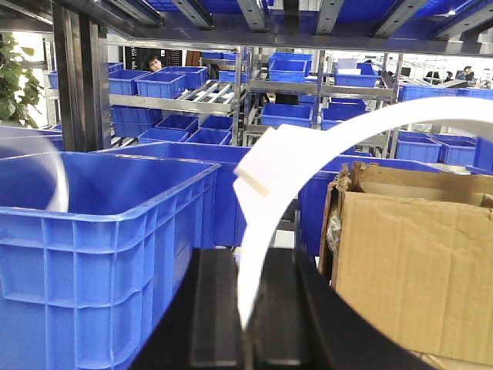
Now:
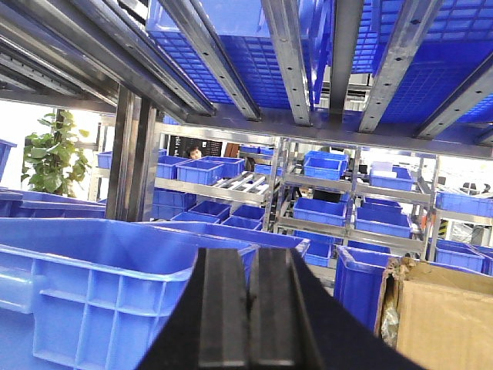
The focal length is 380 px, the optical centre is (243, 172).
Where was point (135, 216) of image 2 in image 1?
[95, 142]
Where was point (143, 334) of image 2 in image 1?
[106, 270]
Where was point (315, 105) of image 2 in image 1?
[269, 7]
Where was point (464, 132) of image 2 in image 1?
[419, 27]
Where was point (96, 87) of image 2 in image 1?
[25, 5]
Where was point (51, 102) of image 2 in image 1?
out of view
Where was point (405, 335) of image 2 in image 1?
[347, 238]
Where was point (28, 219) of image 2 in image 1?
out of view
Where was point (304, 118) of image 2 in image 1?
[259, 23]
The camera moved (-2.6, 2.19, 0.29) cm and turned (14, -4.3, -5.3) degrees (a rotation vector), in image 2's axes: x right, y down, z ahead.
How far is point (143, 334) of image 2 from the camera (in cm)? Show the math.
Match in image 1: (106, 270)
Lens distortion: small
Corrected for the turn = (106, 270) rotated by (-14, 4.3, 5.3) degrees = (113, 360)
Disparity in x = 113 - 143 = -30 px
Pixels from centre = 113 - 243 = -130 px
Depth = (focal length * move right - pixels from centre * move ahead) / disparity = (380 * (-2.6) - (-130) * 0.29) / (-30) = (-988 - (-37.7)) / (-30) = -950.3 / (-30) = 31.7 cm
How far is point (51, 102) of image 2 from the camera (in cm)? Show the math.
Match in image 1: out of view, so can't triangulate
Depth ~ 122.9 cm
